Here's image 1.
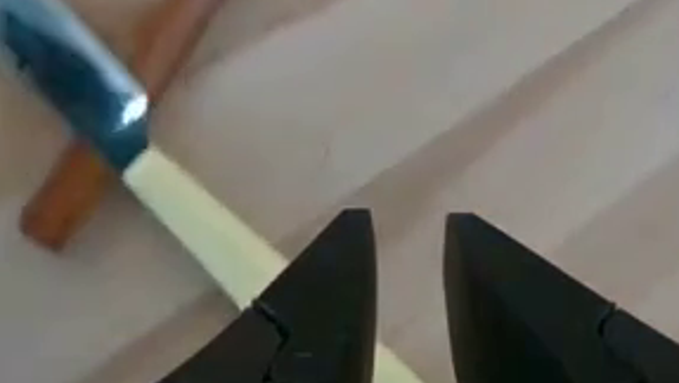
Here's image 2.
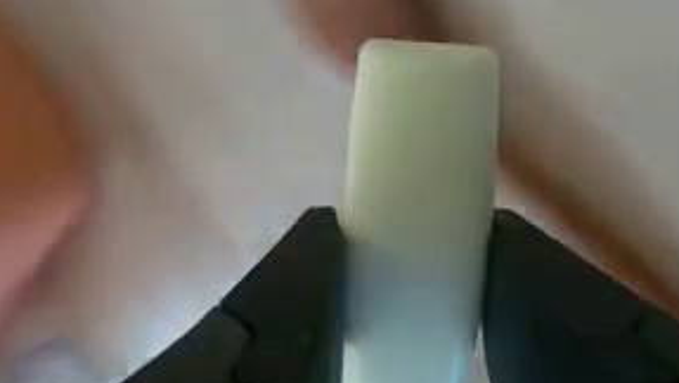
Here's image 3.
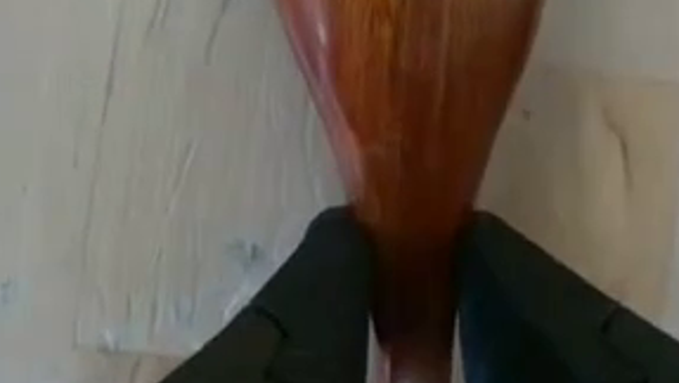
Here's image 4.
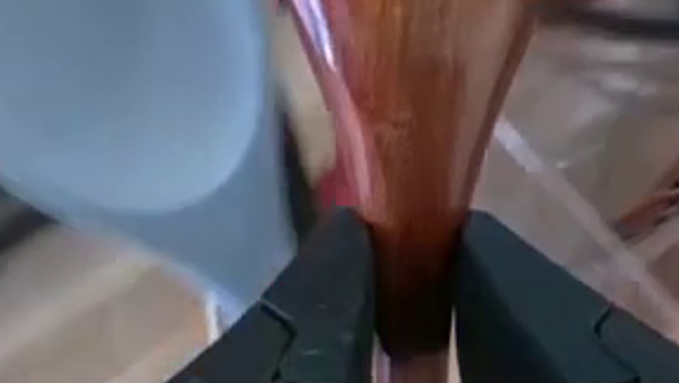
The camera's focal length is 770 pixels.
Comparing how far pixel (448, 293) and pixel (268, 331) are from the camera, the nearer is pixel (268, 331).
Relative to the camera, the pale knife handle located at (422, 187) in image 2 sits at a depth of 9.7 centimeters.
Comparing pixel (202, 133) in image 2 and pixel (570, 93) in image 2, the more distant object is pixel (202, 133) in image 2.
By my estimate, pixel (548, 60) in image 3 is 7.8 centimeters from the camera.
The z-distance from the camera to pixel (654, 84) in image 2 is 19.2 centimeters.
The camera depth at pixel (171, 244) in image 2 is 30.6 centimeters.
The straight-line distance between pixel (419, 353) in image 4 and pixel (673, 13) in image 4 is 9.5 centimeters.
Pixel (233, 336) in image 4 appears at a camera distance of 7.1 centimeters.
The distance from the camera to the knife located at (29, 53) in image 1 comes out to 16.0 centimeters.
